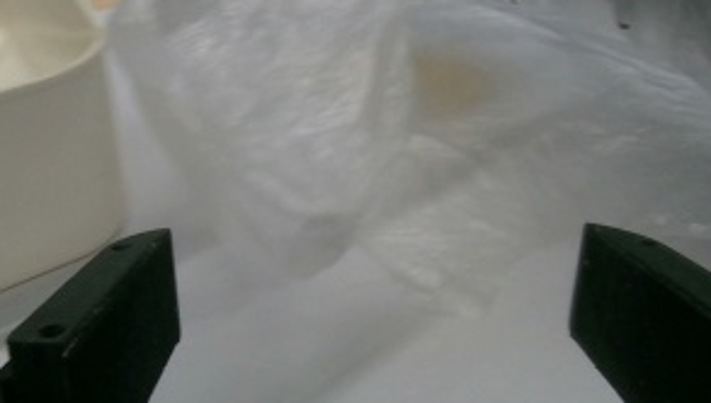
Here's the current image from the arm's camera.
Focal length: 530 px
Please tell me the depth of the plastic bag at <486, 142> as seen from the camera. 335 mm.
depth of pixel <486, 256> 263 mm.
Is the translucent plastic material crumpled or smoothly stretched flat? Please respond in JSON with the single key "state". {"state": "crumpled"}
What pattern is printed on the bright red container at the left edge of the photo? The container is cream and plain, not red.
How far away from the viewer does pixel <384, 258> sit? 254 mm.
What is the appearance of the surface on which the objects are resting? A plain, whitish, flat surface.
